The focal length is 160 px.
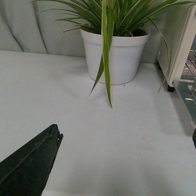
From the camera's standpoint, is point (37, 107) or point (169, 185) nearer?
point (169, 185)

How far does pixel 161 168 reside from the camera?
9.05 inches

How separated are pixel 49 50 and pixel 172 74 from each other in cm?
43.9

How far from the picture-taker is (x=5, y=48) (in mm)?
631

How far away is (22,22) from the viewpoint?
550 millimetres

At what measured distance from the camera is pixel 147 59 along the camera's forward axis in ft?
1.82

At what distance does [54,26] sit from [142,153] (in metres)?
0.48

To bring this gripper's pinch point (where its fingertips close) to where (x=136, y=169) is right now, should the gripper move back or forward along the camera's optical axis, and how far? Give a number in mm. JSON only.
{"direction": "forward", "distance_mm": 128}

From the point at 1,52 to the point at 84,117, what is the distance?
18.78 inches

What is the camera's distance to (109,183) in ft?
0.69

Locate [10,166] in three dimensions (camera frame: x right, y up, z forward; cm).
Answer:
(-3.5, -2.7, 6.6)

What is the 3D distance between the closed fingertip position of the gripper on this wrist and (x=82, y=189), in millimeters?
146

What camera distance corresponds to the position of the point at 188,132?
29.5 centimetres

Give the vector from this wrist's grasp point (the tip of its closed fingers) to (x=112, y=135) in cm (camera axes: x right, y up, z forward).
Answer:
(0.9, -4.6, 18.4)

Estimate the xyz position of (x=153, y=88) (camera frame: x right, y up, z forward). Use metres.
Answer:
(0.148, 0.025, 0.431)

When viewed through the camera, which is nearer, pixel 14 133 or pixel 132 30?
pixel 14 133

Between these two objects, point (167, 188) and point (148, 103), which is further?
point (148, 103)

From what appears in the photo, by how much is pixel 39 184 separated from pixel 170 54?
390 mm

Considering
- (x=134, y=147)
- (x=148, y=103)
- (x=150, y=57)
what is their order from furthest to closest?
(x=150, y=57) > (x=148, y=103) > (x=134, y=147)

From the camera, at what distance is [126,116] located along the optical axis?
331 mm

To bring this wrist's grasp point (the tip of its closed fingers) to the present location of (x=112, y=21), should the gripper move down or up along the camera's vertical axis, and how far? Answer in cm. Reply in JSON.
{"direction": "up", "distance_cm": 16.8}

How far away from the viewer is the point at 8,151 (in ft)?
0.83

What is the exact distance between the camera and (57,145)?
0.325ft

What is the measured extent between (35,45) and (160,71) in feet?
1.47

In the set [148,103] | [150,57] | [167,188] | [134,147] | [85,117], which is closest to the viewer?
[167,188]

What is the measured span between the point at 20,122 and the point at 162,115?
0.28 metres

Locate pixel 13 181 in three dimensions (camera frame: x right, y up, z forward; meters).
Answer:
(-0.032, -0.031, 0.062)
